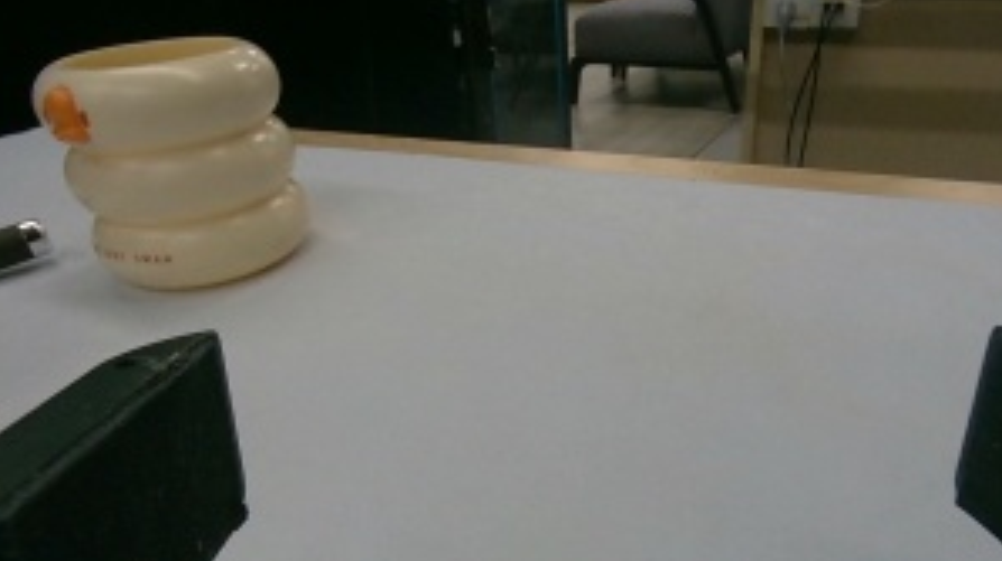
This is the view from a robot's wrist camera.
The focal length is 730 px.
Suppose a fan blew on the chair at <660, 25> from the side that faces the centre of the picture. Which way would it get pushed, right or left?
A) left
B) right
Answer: B)
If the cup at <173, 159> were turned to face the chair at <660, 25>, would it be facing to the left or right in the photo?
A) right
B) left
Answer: A)
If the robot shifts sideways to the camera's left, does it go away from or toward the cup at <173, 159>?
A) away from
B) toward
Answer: B)
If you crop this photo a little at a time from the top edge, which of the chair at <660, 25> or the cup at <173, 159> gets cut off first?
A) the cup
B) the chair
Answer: B)
